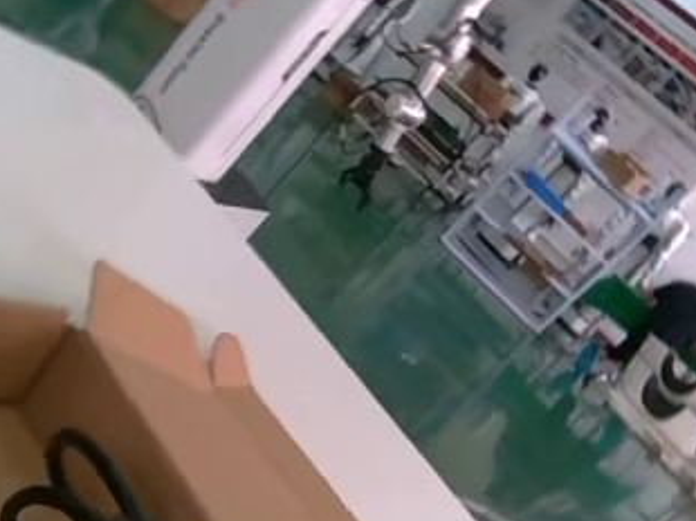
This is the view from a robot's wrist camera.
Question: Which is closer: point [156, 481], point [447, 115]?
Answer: Point [156, 481] is the nearer one.

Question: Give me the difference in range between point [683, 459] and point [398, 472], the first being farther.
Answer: That's about 0.99 metres.

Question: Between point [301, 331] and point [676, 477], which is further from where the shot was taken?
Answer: My answer is point [676, 477].

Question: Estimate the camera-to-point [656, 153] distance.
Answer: That's 6.08 metres.

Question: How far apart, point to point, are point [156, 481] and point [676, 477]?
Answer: The distance is about 1.49 metres.

